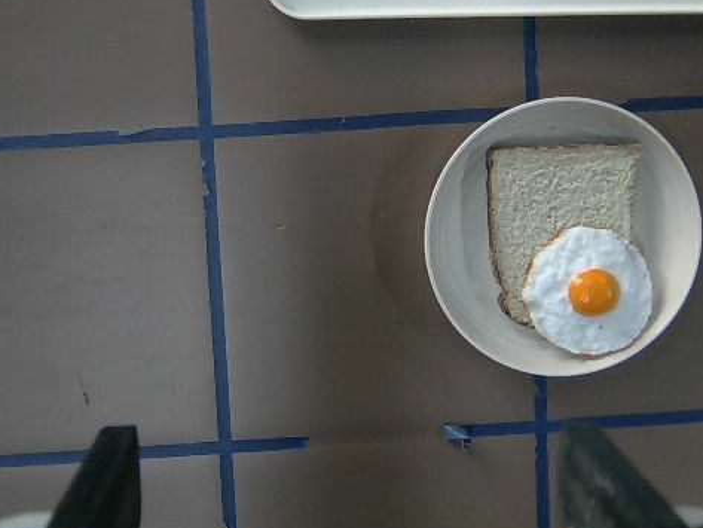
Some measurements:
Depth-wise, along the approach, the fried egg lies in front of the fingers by 32 centimetres.
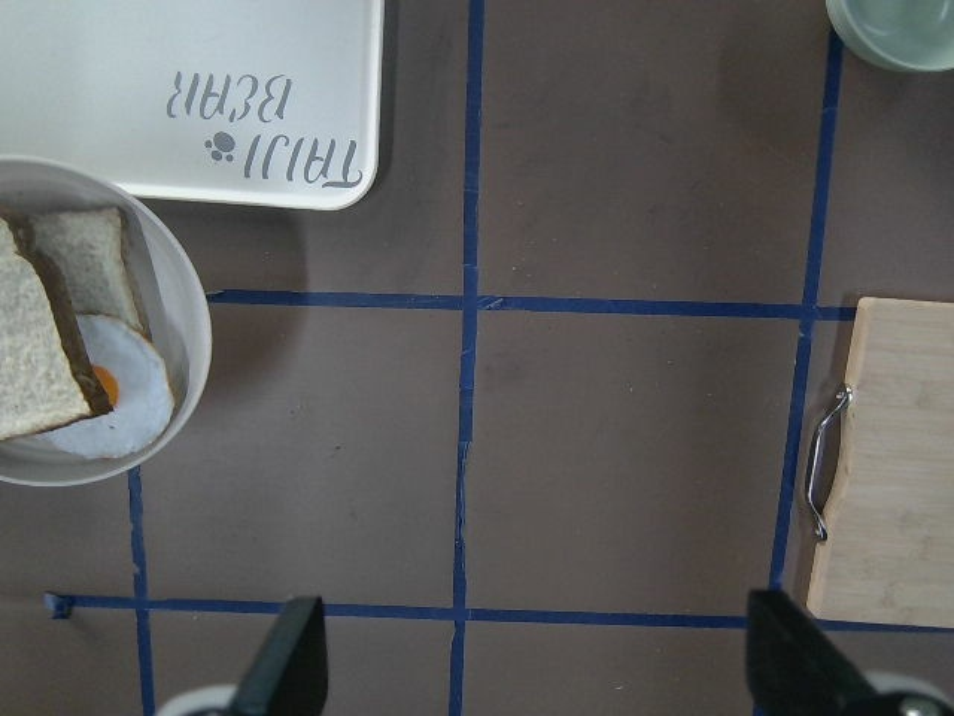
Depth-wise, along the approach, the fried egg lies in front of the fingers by 28 centimetres.
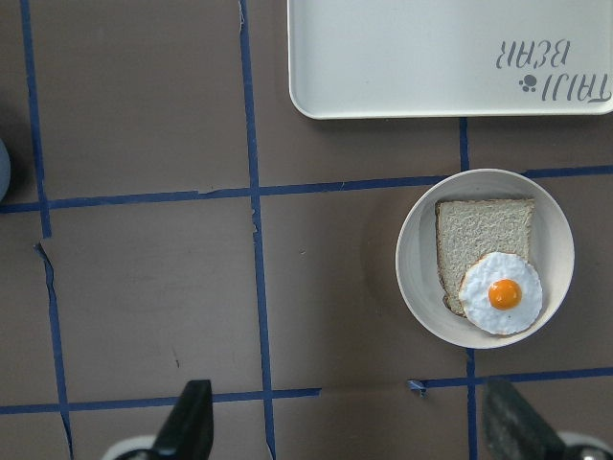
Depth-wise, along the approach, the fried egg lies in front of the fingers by 32 centimetres.
